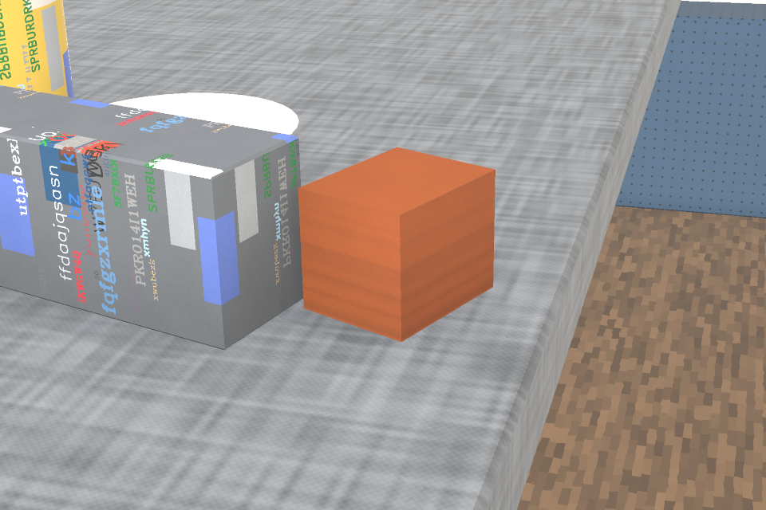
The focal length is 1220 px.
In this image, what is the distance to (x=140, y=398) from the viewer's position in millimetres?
294

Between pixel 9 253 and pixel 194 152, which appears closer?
pixel 194 152

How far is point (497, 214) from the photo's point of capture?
401 mm

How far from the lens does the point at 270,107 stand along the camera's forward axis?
0.452 metres

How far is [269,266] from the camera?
12.79 inches

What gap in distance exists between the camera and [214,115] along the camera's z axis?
1.521ft

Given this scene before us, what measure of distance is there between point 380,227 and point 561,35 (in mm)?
353

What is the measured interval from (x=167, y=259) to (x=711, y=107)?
267.6cm

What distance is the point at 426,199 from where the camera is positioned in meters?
0.314

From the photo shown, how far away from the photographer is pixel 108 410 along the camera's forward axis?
0.289 meters

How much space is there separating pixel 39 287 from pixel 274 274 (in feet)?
0.229

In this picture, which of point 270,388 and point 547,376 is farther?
point 547,376

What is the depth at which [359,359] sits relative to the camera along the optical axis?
310 mm

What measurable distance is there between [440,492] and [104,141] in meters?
0.135

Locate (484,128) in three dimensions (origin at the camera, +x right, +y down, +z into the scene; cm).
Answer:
(4.1, -5.0, 48.8)

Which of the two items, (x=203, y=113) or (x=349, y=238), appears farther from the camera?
(x=203, y=113)

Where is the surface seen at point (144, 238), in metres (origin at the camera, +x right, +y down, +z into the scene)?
(-0.061, -0.004, 0.316)

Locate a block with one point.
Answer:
(397,241)
